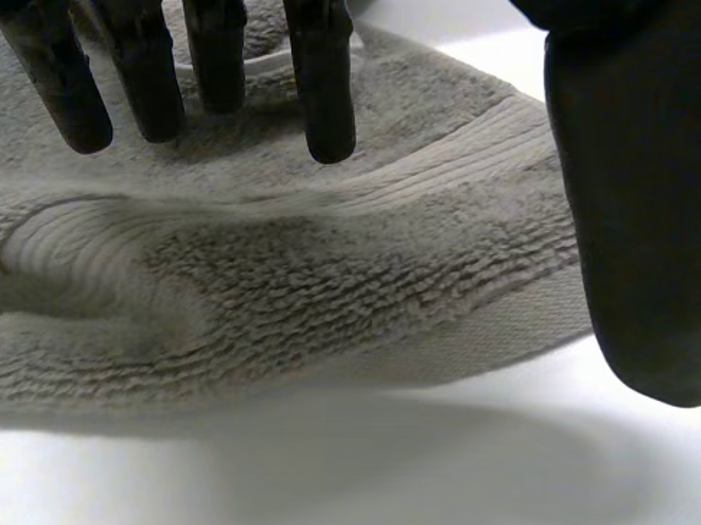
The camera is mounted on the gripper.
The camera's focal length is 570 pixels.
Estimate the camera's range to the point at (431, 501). about 5.6 in
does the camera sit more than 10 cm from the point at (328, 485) yes
